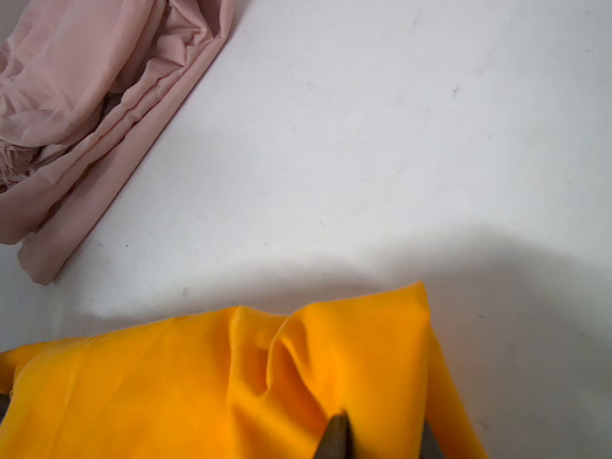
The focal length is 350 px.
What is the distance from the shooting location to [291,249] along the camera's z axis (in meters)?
0.172

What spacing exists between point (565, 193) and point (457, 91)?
67mm

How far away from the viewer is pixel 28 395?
0.194m

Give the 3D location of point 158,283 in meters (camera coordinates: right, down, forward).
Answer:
(-0.080, 0.029, 0.221)

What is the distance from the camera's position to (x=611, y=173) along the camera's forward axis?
0.103 metres

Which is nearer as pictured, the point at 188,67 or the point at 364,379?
the point at 364,379

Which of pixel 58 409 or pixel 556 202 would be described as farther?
pixel 58 409

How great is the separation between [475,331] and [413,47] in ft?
0.450

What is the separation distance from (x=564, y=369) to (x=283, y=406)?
0.089 meters

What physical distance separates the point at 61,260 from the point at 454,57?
28.7 cm

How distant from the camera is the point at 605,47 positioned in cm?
11.9

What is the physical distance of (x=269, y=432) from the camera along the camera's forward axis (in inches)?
4.52

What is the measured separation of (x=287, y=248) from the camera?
174 mm

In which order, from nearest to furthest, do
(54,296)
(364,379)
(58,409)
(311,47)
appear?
(364,379), (58,409), (311,47), (54,296)

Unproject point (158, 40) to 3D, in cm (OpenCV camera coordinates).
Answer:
(-10.8, -13.5, 29.8)

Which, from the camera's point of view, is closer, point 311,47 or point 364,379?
point 364,379

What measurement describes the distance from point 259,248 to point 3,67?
379mm

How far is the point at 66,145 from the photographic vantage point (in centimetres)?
33.8

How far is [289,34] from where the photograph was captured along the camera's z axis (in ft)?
0.801

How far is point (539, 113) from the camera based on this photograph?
125 mm

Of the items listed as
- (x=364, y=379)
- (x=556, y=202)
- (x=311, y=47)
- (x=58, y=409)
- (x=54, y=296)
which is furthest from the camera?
(x=54, y=296)

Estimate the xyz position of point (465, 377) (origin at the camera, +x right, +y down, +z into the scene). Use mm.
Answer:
(55, 48, 111)

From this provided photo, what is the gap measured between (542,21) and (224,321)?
181mm
